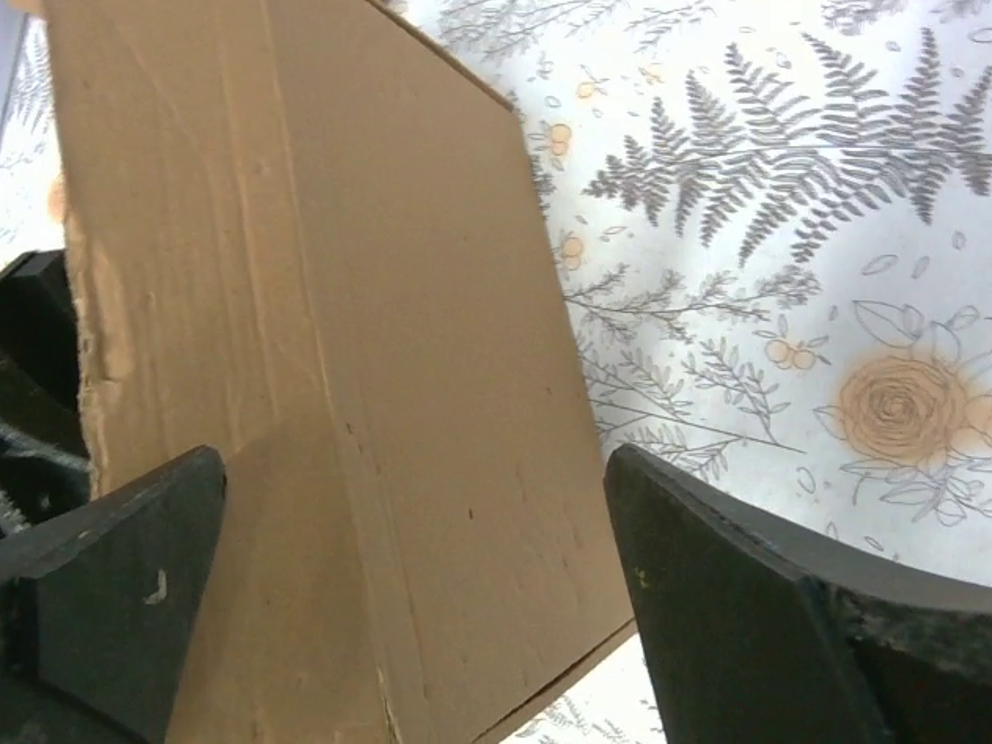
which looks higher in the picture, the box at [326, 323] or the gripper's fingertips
the box at [326, 323]
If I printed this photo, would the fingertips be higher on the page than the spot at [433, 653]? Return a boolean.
true
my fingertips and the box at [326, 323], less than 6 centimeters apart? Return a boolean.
true
